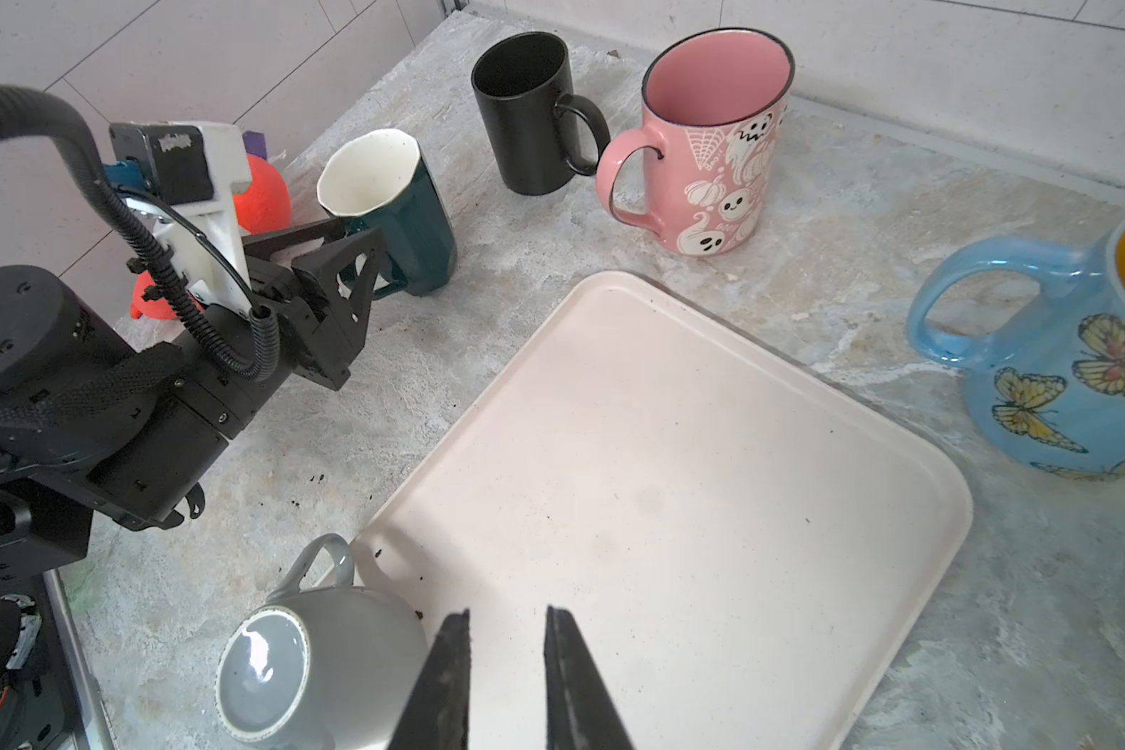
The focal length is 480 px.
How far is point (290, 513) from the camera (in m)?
0.382
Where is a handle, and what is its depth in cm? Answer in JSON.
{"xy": [1045, 260], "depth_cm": 21.9}
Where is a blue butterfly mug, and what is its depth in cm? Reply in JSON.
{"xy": [1064, 361], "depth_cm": 22.0}
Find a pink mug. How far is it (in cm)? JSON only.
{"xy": [717, 85], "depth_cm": 33.1}
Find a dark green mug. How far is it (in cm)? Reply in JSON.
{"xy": [375, 186], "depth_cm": 38.0}
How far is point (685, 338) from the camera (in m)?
0.359
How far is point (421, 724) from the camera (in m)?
0.066
